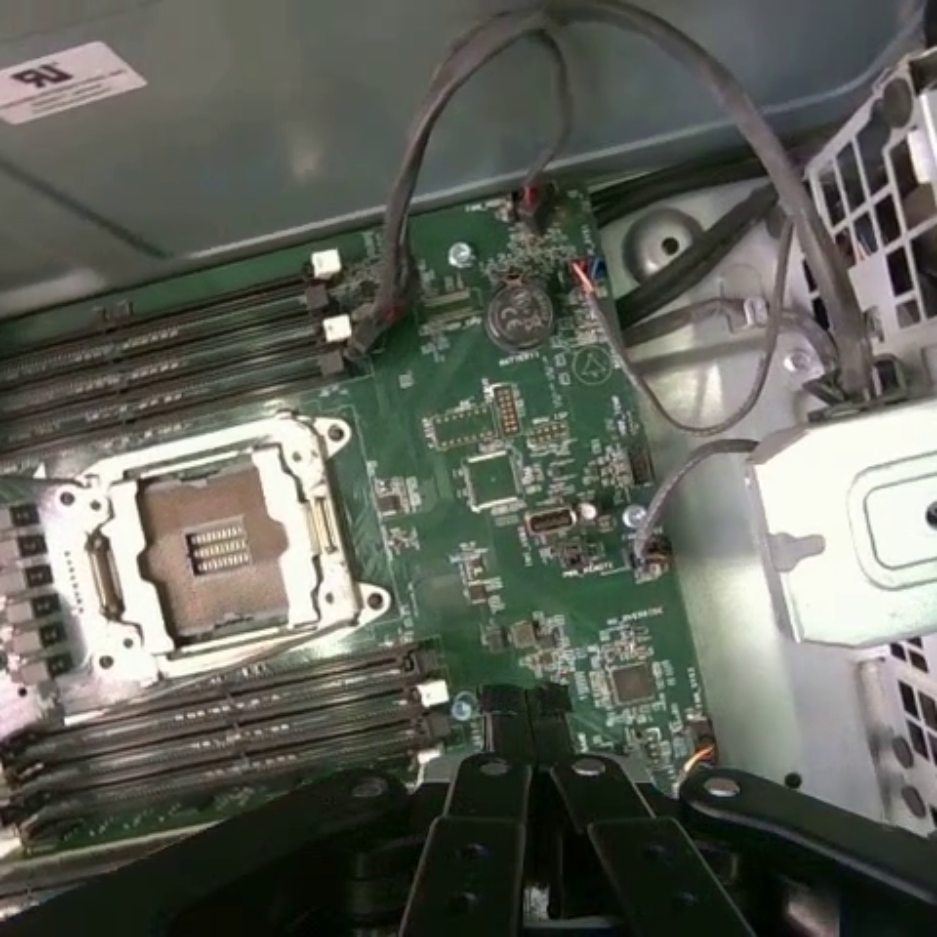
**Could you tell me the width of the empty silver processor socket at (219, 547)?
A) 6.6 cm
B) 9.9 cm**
B

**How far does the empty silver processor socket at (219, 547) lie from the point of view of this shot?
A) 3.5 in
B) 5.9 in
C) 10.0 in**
C

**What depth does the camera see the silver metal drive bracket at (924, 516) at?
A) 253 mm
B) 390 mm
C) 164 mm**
C

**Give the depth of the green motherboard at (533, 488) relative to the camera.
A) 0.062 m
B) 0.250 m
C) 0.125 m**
B

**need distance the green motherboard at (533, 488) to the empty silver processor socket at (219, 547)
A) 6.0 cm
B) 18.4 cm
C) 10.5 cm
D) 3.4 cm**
C

